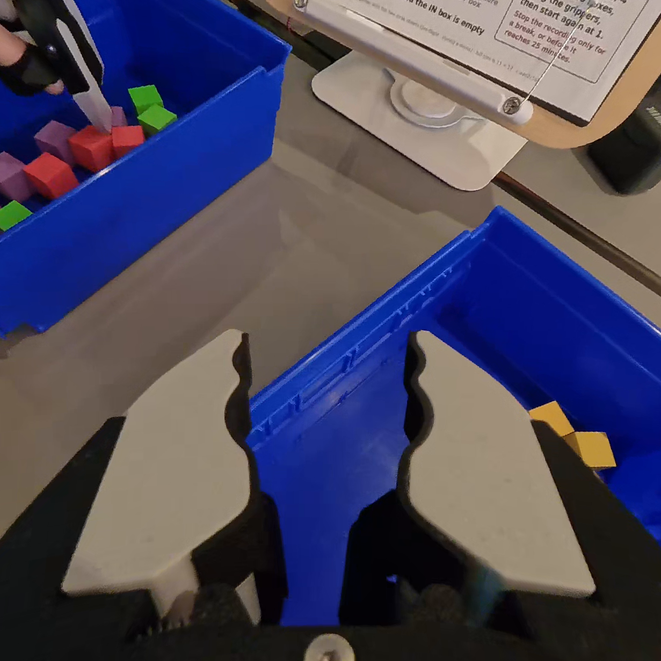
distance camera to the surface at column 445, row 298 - 13.6 inches.
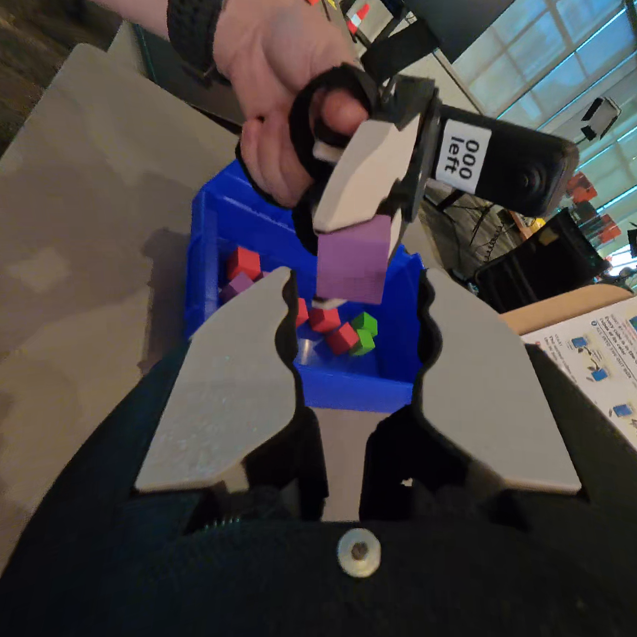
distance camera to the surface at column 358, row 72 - 6.0 inches.
